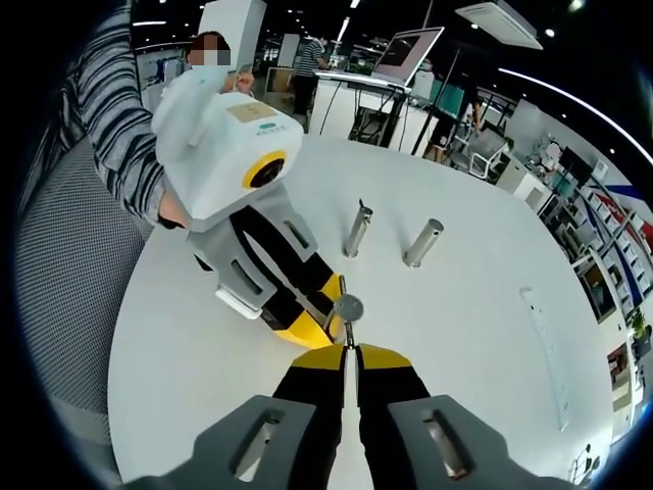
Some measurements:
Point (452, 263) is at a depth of 28.0cm.
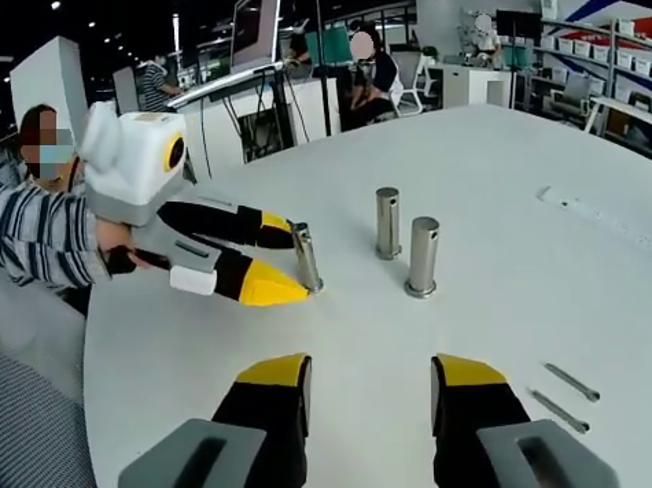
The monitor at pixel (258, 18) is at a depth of 53.5cm.
